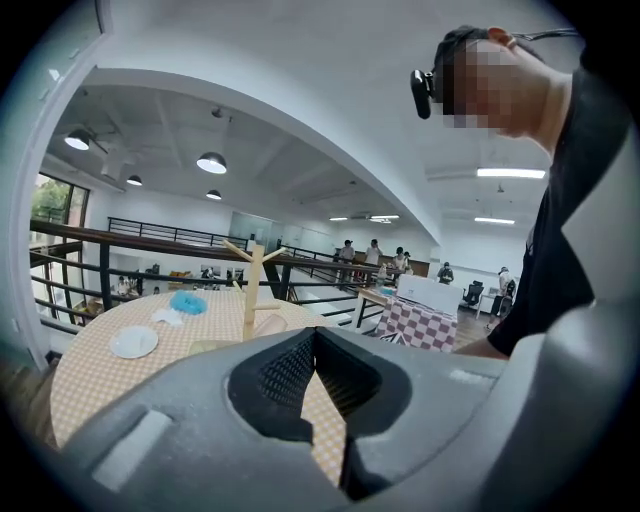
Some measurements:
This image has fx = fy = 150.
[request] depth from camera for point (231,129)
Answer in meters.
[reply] Point (231,129) lies at roughly 2.762 m from the camera.
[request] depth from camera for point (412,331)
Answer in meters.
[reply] Point (412,331) lies at roughly 1.119 m from the camera.
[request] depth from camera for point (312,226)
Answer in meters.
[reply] Point (312,226) lies at roughly 6.971 m from the camera.
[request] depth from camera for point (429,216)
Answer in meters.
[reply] Point (429,216) lies at roughly 3.553 m from the camera.
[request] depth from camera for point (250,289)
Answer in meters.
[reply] Point (250,289) lies at roughly 0.273 m from the camera.
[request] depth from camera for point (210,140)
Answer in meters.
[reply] Point (210,140) lies at roughly 3.056 m from the camera.
